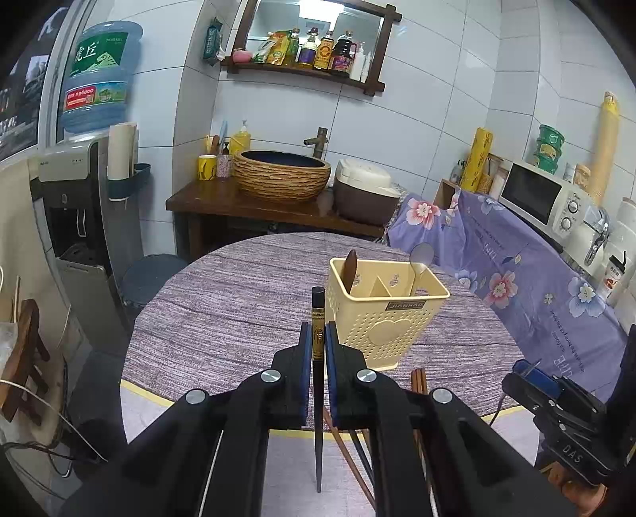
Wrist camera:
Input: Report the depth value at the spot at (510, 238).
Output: 74.4cm
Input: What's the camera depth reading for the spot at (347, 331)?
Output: 25.6cm
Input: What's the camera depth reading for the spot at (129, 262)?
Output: 75.3cm
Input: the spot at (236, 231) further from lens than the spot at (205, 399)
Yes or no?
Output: Yes
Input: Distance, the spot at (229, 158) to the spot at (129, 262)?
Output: 60.8cm
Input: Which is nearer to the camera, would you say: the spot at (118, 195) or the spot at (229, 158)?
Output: The spot at (118, 195)
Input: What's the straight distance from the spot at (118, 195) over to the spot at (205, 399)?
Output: 77.0cm
